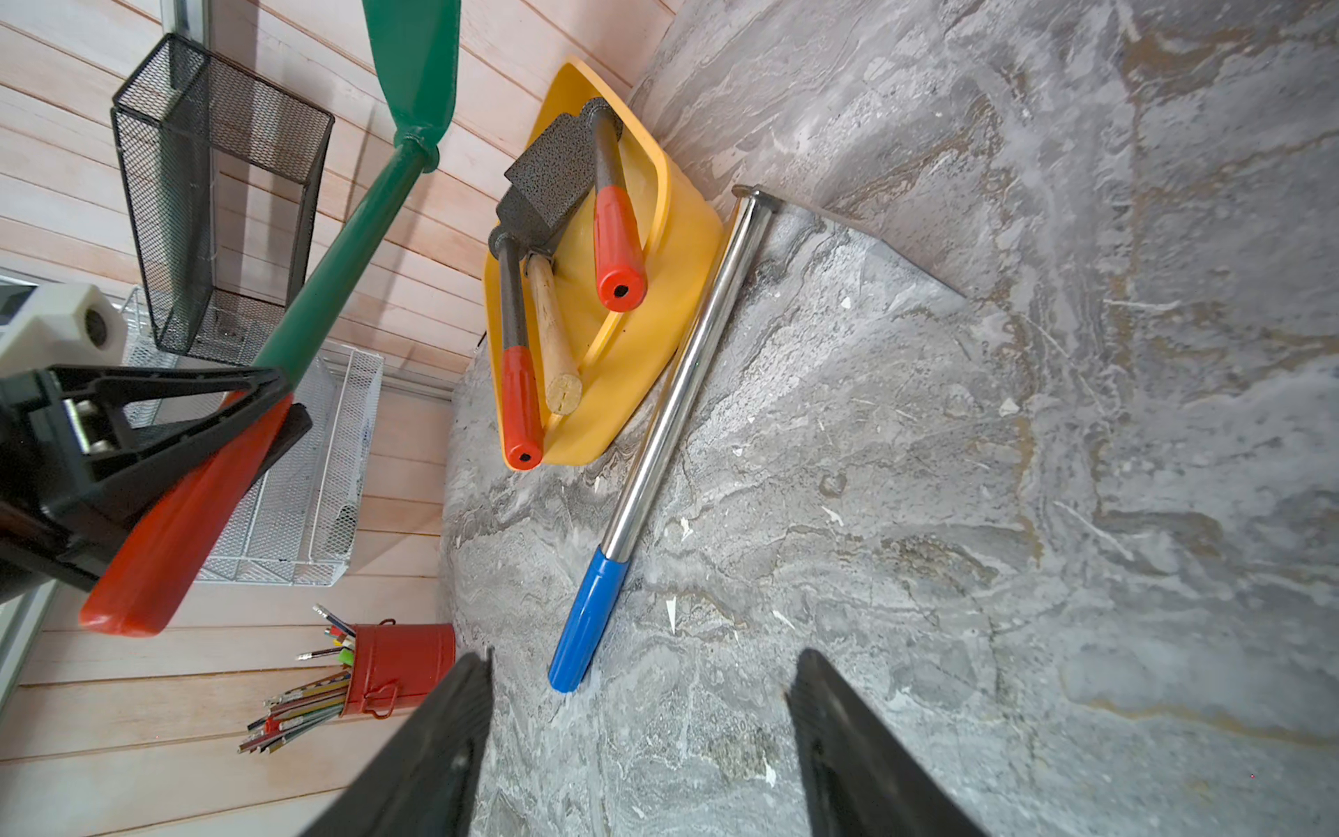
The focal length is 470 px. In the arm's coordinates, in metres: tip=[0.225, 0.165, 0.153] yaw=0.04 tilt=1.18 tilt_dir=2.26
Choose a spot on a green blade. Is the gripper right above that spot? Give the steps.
Green blade: pixel (411, 27)
Spot straight below the gripper: (972, 647)
Gap right in the image ≈ -0.169 m
Gap up in the image ≈ 0.346 m
Image right, in the arm's axes = (cos(yaw), sin(yaw)) = (cos(0.04), sin(0.04)) = (0.999, 0.040)
Image up, in the arm's axes = (-sin(yaw), cos(yaw)) = (-0.040, 0.999)
Move = gap right * image right + gap up * image up = -0.169 * (0.999, 0.040) + 0.346 * (-0.040, 0.999) = (-0.183, 0.339) m
Target = tip + move = (0.225, 0.165) + (-0.183, 0.339) = (0.042, 0.504) m
Distance to move = sqrt((-0.183)^2 + 0.339^2) = 0.385 m
Lined up (within 0.02 m)? 0.385 >= 0.02, so no
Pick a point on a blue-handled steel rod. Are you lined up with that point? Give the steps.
Blue-handled steel rod: pixel (755, 207)
Spot straight below the gripper: (972, 647)
Gap right in the image ≈ -0.057 m
Gap up in the image ≈ 0.221 m
Image right, in the arm's axes = (cos(yaw), sin(yaw)) = (cos(0.04), sin(0.04)) = (0.999, 0.040)
Image up, in the arm's axes = (-sin(yaw), cos(yaw)) = (-0.040, 0.999)
Move = gap right * image right + gap up * image up = -0.057 * (0.999, 0.040) + 0.221 * (-0.040, 0.999) = (-0.066, 0.218) m
Target = tip + move = (0.225, 0.165) + (-0.066, 0.218) = (0.159, 0.383) m
Distance to move = sqrt((-0.066)^2 + 0.218^2) = 0.228 m
Lined up (within 0.02 m)? 0.228 >= 0.02, so no
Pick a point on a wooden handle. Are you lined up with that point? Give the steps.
Wooden handle: pixel (555, 353)
Spot straight below the gripper: (972, 647)
Gap right in the image ≈ -0.172 m
Gap up in the image ≈ 0.157 m
Image right, in the arm's axes = (cos(yaw), sin(yaw)) = (cos(0.04), sin(0.04)) = (0.999, 0.040)
Image up, in the arm's axes = (-sin(yaw), cos(yaw)) = (-0.040, 0.999)
Move = gap right * image right + gap up * image up = -0.172 * (0.999, 0.040) + 0.157 * (-0.040, 0.999) = (-0.178, 0.150) m
Target = tip + move = (0.225, 0.165) + (-0.178, 0.150) = (0.047, 0.315) m
Distance to move = sqrt((-0.178)^2 + 0.150^2) = 0.233 m
Lined up (within 0.02 m)? 0.233 >= 0.02, so no
